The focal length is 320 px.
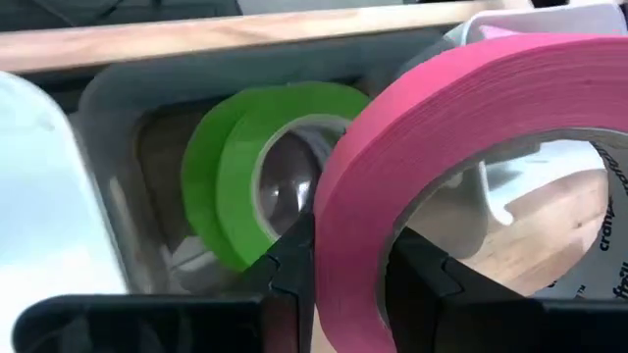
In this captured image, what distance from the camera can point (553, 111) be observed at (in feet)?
0.23

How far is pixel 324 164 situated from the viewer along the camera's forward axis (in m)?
0.23

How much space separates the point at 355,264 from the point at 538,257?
0.37 meters

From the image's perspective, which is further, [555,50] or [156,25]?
[156,25]

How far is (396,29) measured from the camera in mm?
247

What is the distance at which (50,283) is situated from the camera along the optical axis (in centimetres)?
11.4

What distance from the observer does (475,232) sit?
0.20 metres

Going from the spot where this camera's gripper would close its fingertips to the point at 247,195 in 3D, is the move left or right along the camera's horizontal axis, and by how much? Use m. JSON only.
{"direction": "left", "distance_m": 0.044}

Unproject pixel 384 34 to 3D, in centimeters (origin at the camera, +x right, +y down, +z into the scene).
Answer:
(4.8, -10.3, 22.4)

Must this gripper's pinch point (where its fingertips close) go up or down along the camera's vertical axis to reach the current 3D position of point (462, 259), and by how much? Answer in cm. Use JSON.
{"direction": "down", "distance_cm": 3.1}

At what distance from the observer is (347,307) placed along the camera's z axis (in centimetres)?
9.0

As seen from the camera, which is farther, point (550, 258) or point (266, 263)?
point (550, 258)

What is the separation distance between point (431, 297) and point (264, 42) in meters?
0.19

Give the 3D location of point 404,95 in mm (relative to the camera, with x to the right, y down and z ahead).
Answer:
(21, -20, 77)

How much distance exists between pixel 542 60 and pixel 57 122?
0.14m

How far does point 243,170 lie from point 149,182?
75 millimetres

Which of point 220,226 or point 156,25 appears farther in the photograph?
point 156,25

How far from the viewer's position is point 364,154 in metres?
0.07

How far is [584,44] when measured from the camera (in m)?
0.06

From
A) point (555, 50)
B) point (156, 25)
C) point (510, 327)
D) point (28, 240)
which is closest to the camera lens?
point (510, 327)

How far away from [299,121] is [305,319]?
0.12m

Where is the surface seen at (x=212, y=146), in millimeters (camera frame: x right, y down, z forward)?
(-57, -18, 174)

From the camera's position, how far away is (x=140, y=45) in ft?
0.60

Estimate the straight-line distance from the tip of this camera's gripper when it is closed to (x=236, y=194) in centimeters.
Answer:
7.0

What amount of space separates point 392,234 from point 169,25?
0.615 feet

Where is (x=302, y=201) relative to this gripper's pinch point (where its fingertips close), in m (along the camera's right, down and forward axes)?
(-0.020, -0.003, 0.118)

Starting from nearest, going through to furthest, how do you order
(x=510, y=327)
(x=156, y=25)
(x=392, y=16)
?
(x=510, y=327)
(x=156, y=25)
(x=392, y=16)
